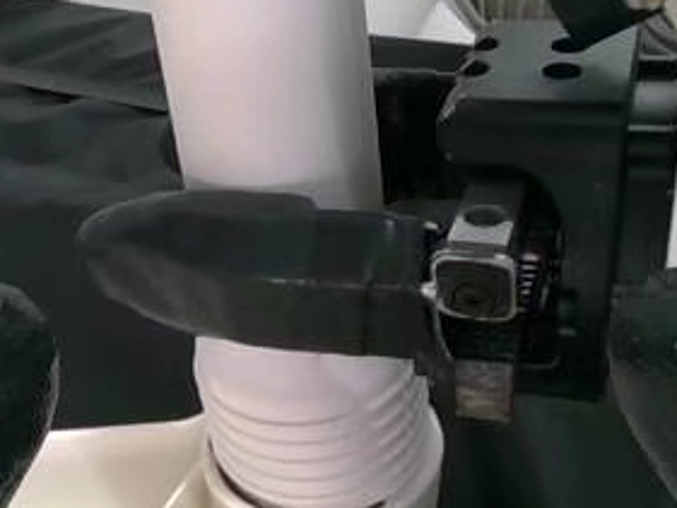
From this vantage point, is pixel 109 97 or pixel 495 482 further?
pixel 109 97

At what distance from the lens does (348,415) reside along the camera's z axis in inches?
8.25

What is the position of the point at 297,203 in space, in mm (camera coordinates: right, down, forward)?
(-8, -9, 174)

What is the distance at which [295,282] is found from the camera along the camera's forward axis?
0.550 feet

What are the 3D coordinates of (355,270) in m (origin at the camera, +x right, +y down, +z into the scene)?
(0.002, 0.003, 0.164)

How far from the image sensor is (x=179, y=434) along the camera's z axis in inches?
9.43

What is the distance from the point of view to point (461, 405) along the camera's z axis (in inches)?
7.13

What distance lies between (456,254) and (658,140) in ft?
0.11

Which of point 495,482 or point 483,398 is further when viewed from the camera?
point 495,482

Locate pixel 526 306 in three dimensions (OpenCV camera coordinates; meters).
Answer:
(0.030, 0.009, 0.160)

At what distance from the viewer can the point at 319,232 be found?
168mm

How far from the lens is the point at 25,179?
1.414 ft

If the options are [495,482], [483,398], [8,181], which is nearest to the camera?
[483,398]

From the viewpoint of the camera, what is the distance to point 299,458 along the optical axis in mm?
214

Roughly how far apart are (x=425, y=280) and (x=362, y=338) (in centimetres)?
1.9

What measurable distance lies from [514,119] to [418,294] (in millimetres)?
32

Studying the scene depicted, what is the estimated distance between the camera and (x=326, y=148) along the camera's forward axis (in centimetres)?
18.5

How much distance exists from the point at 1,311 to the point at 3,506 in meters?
0.02

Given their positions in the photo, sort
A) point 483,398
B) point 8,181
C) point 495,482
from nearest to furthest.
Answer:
point 483,398 → point 495,482 → point 8,181

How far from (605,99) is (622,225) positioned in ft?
0.07

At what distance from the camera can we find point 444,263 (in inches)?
5.91

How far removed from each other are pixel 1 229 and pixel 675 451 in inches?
13.70
